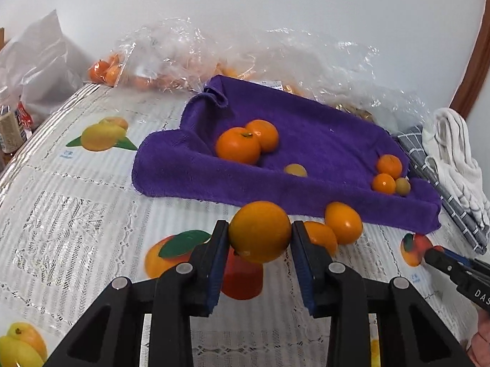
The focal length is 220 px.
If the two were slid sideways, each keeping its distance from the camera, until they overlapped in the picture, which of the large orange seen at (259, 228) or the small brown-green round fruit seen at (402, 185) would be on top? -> the large orange
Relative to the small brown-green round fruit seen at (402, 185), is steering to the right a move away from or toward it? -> toward
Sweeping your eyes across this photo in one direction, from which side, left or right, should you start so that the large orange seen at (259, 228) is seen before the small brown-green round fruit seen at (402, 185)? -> left
